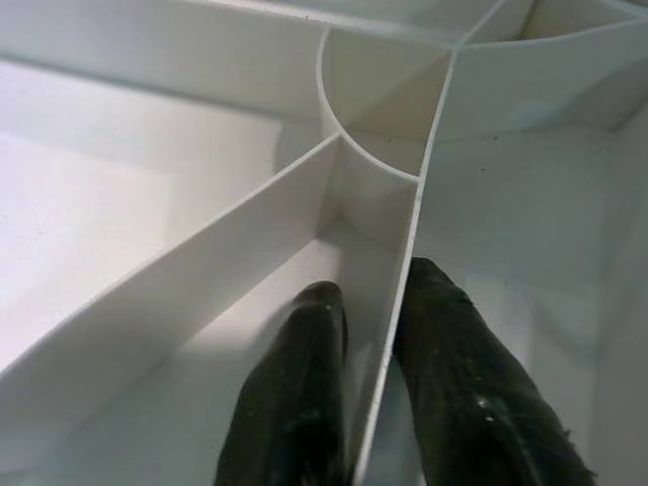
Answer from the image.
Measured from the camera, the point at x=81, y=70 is 15 centimetres away.
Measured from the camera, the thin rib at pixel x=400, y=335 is 8 centimetres away.
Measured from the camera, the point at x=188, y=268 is 9 centimetres away.
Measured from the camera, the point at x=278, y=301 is 11 centimetres away.
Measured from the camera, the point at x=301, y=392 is 6 centimetres away.
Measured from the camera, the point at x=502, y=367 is 6 centimetres away.
